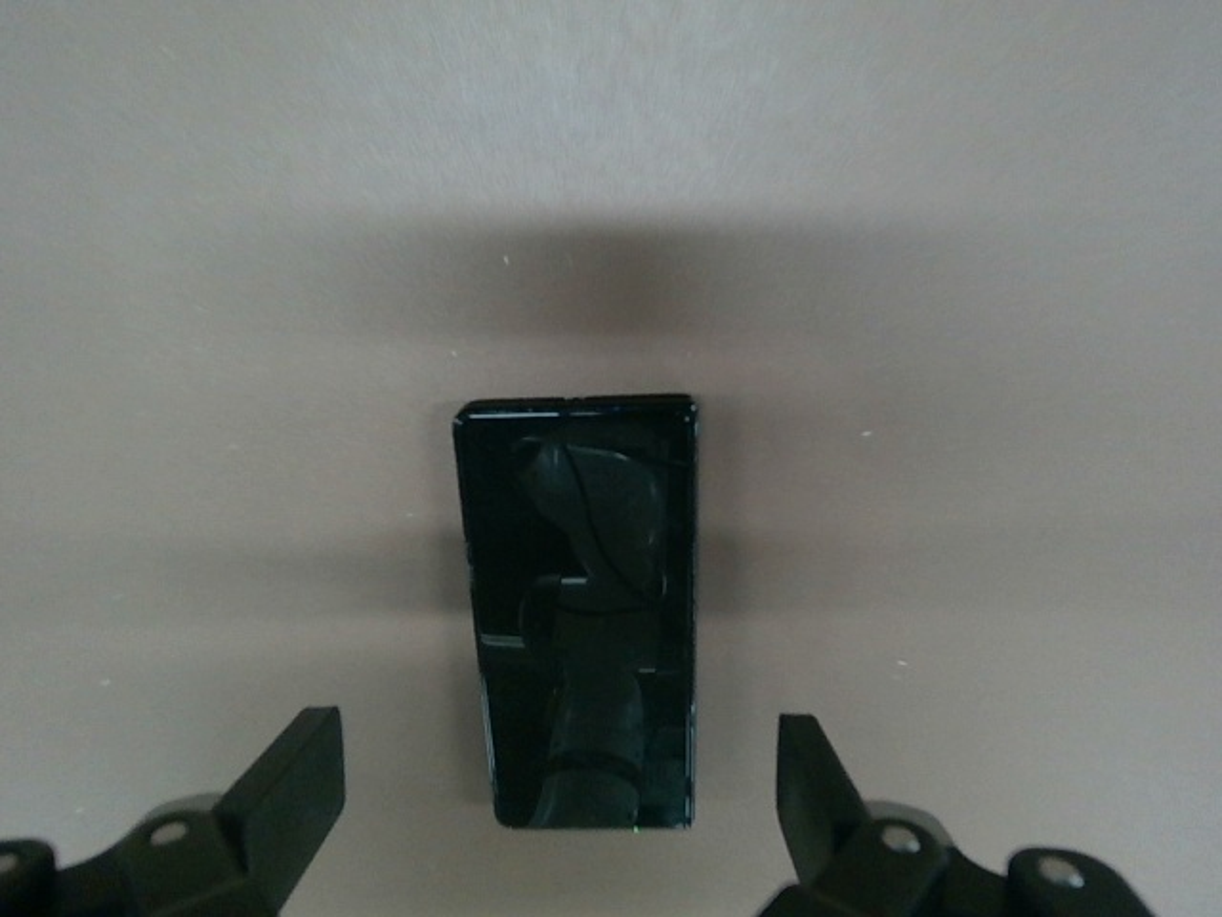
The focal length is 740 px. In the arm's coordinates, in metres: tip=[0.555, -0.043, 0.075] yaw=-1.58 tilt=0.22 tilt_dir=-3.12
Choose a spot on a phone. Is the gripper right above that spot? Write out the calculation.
Phone: pixel (577, 614)
Where the gripper would land: (577, 576)
Offset right in the image ≈ -0.001 m
Offset up in the image ≈ -0.014 m
Image right, in the arm's axes = (cos(yaw), sin(yaw)) = (cos(-1.58), sin(-1.58)) = (-0.009, -1.000)
Image up, in the arm's axes = (-sin(yaw), cos(yaw)) = (1.000, -0.009)
Move = offset right · image right + offset up · image up = -0.001 · (-0.009, -1.000) + (-0.014) · (1.000, -0.009) = (-0.014, 0.001) m
New position = tip + move = (0.555, -0.043) + (-0.014, 0.001) = (0.541, -0.042) m
Length of the move = √((-0.014)² + 0.001²) = 0.014 m
Lined up (within 0.02 m)? 0.014 < 0.02, so yes
